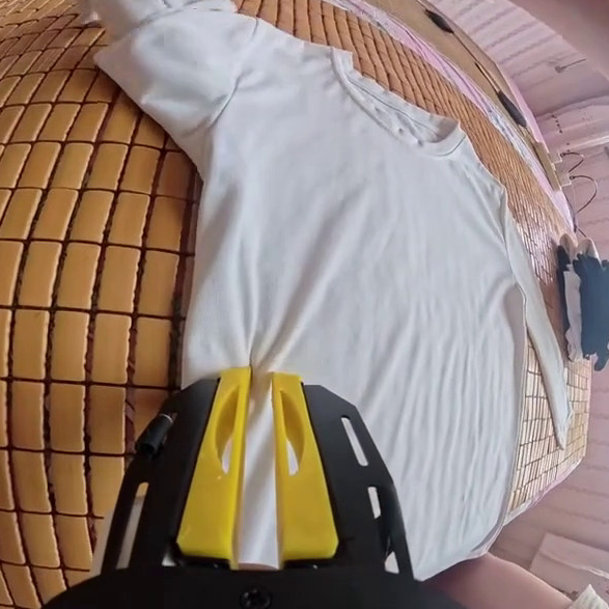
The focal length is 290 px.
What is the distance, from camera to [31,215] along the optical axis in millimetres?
134

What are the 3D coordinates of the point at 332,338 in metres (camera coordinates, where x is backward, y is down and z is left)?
(-0.222, 0.026, -0.022)

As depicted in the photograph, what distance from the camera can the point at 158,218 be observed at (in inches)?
6.97

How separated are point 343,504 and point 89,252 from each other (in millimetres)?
189

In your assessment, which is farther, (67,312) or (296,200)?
(296,200)

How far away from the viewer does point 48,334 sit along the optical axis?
129 mm

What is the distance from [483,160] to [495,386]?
0.412 metres

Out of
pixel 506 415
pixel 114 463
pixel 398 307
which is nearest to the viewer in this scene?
pixel 114 463

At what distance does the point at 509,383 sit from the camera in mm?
371

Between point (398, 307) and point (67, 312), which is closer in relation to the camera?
point (67, 312)

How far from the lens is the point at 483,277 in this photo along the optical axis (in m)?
0.370

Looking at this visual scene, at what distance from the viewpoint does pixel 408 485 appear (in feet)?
0.794

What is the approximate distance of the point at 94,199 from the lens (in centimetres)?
15.8

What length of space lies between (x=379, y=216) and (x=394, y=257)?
42 mm

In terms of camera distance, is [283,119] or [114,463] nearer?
[114,463]

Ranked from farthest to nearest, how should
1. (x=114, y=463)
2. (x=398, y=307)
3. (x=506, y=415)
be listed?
(x=506, y=415)
(x=398, y=307)
(x=114, y=463)

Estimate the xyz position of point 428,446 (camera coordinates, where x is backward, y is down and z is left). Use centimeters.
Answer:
(-26.3, 13.9, -13.3)

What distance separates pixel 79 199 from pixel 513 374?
0.544 meters

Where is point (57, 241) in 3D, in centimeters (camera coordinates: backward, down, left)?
(-14.1, -4.9, 15.0)

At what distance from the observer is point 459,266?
1.108 ft

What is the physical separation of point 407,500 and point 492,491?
0.211 meters

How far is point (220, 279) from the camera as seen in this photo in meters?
0.181

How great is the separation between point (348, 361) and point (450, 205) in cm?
27.1
